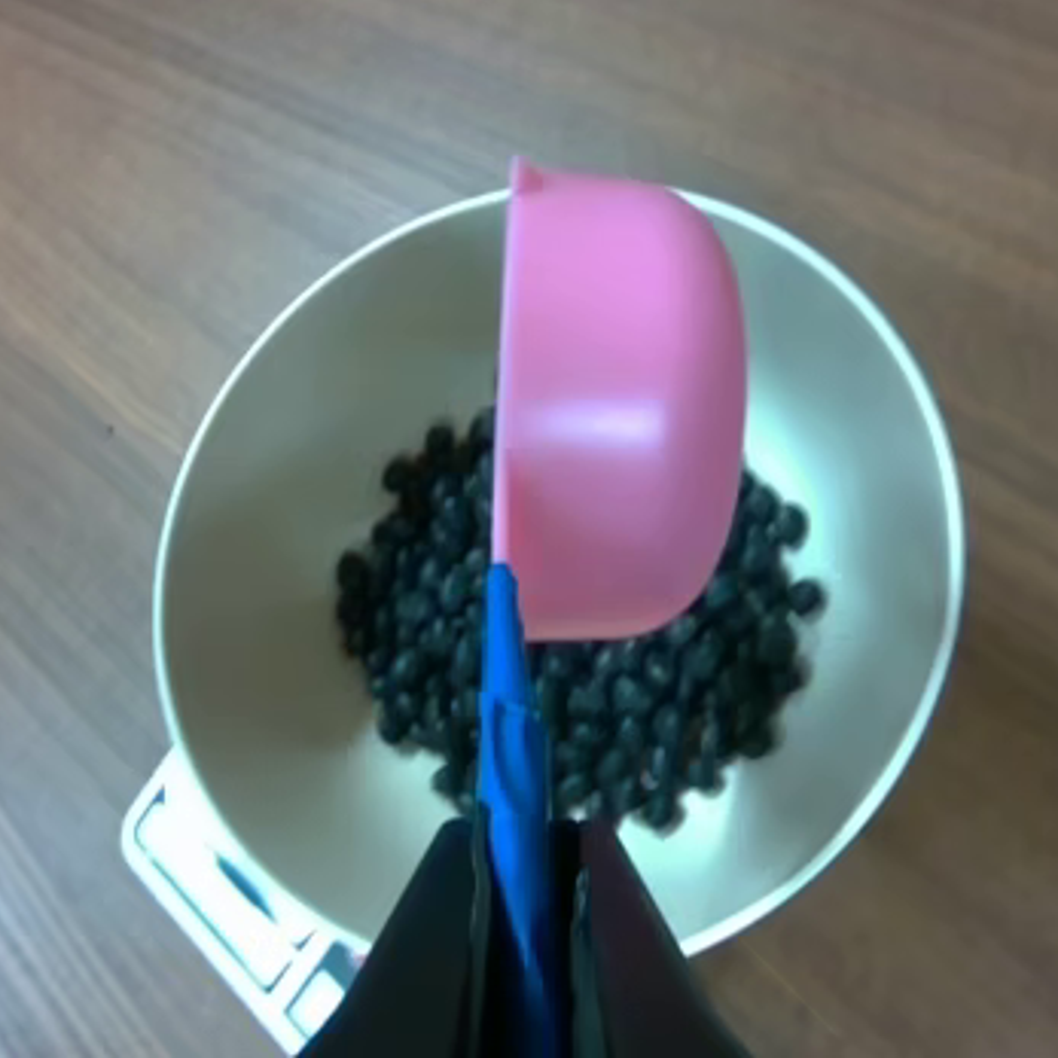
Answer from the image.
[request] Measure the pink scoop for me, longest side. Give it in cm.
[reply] 6.0 centimeters
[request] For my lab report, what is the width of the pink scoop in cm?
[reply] 3.1 centimeters
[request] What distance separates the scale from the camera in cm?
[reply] 27.1 centimeters
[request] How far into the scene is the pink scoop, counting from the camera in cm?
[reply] 11.8 centimeters
